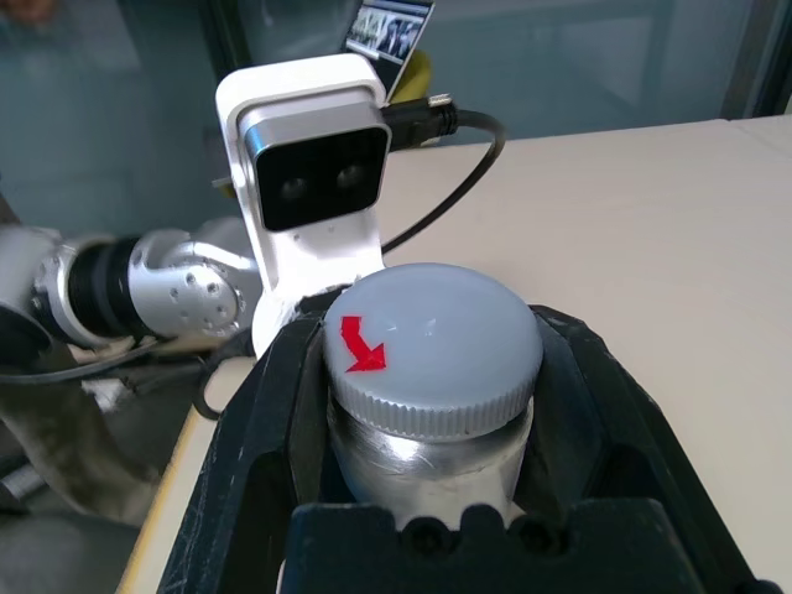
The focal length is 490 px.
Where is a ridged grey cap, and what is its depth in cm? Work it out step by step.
Location: (433, 347)
Opposite edges: (326, 352), (541, 352)
Size in pixels = 541 − 326 = 215 px
Actual size ≈ 4.8 cm
Depth = focal length × actual size ÷ size in pixels = 490 × 4.8 ÷ 215 = 10.9 cm
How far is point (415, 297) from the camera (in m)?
0.12
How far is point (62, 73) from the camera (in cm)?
105.4
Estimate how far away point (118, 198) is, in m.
1.23
